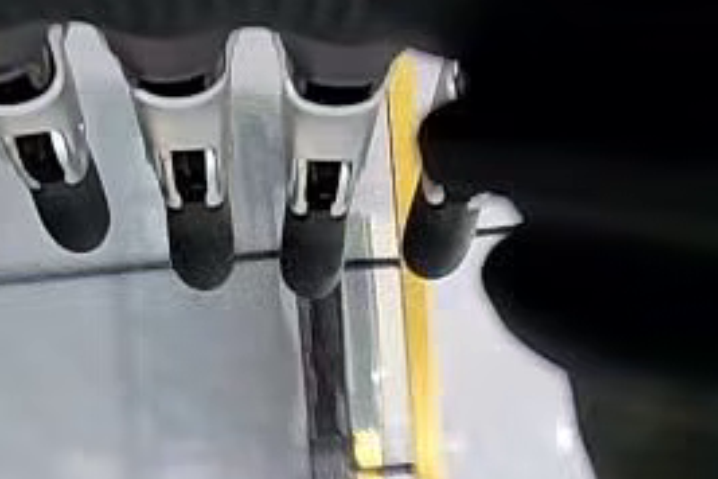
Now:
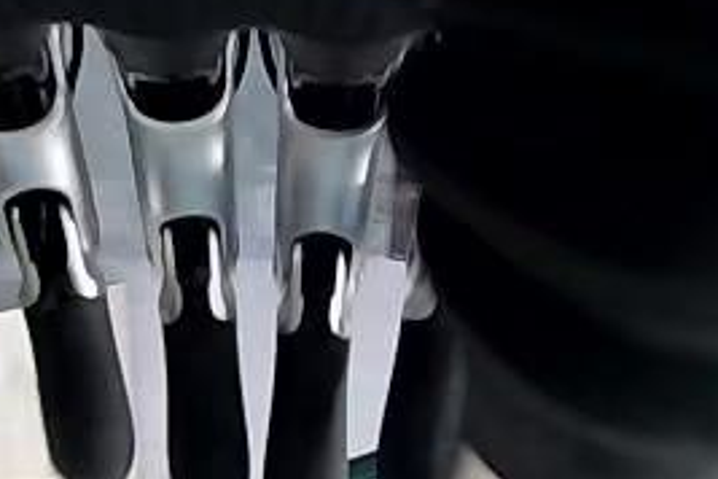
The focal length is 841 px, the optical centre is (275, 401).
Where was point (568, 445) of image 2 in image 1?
on the gripper
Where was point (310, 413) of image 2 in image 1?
moved
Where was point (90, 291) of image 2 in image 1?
moved
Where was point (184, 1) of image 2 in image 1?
on the gripper
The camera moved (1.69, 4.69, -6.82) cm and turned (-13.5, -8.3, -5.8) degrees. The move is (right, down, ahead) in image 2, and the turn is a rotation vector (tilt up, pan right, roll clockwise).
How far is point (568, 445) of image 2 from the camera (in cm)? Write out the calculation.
In image 1: it moves with the camera, so can't triangulate
Depth ≈ 8.4 cm
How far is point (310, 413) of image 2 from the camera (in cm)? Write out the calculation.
In image 1: it moved, so can't triangulate
Depth ≈ 14.3 cm
